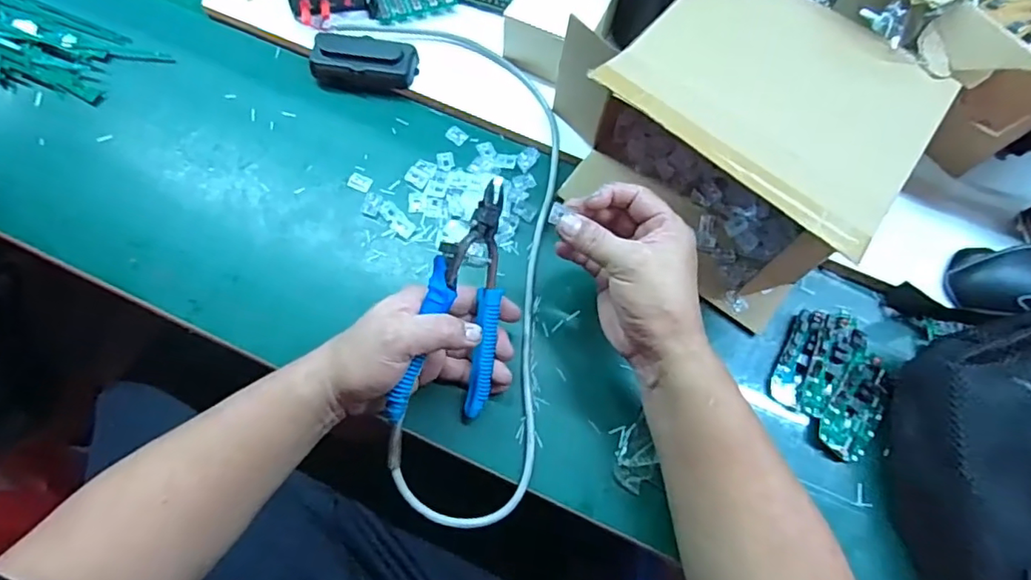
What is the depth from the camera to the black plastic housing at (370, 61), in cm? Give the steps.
Edge pixels: (309, 58), (418, 70)
Real size across the line of sight: about 11.5 cm
Size in pixels = sqrt((418 - 309)^2 + (70 - 58)^2) = 110 px
Focal length: about 570 px
Depth = focal length * real size / size in pixels = 570 * 11.5 / 110 = 59.6 cm
